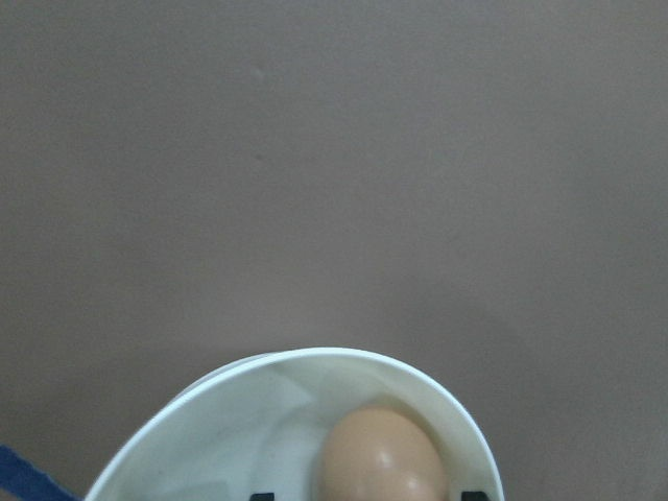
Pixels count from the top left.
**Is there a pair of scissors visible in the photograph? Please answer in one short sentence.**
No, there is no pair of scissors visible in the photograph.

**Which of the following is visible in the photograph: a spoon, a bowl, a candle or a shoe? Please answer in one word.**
Bowl

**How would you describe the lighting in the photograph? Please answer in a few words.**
Rather dim and soft

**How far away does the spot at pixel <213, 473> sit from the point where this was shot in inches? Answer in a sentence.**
It's about 6.3 in away.

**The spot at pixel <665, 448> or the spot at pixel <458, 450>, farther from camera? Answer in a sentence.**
The spot at pixel <665, 448> is deeper.

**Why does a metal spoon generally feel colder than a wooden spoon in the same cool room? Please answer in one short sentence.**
Metal conducts heat away from the hand more quickly than wood does.

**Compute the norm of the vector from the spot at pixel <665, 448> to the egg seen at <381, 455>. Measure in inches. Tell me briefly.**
roughly 6.8 in

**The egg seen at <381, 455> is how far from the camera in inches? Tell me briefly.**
Roughly 5.9 in.

